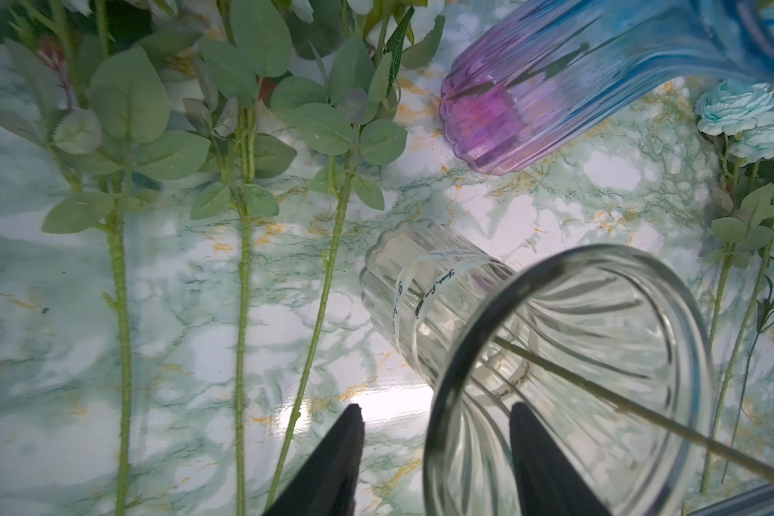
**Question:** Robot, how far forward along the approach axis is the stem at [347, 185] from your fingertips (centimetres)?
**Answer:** 16.3

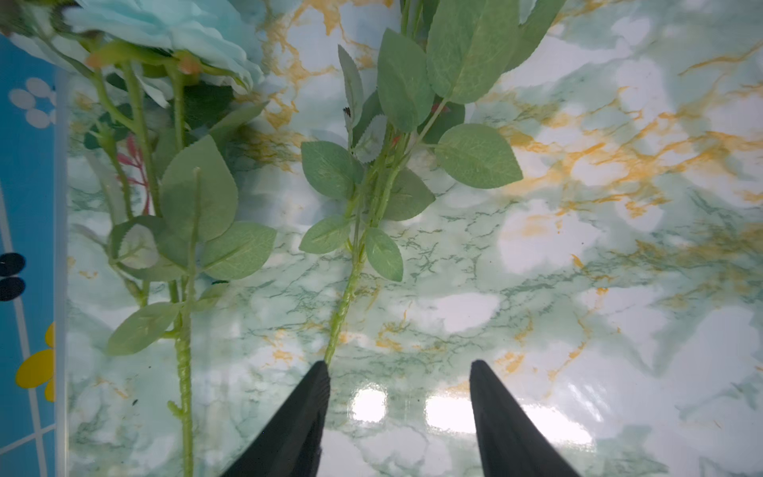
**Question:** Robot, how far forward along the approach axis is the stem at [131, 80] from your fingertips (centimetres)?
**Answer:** 8.6

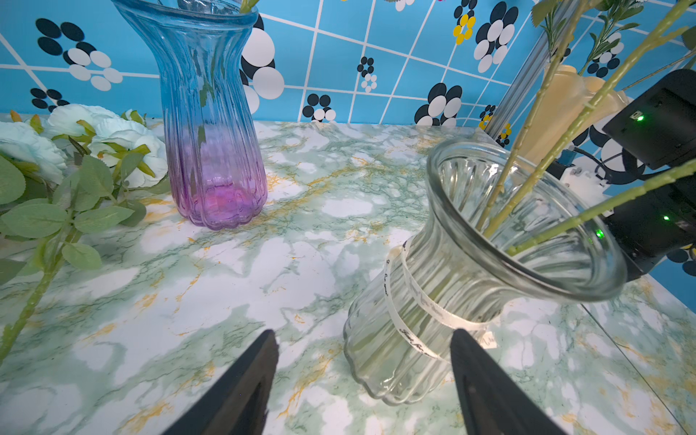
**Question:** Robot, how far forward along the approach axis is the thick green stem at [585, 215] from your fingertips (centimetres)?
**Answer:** 5.0

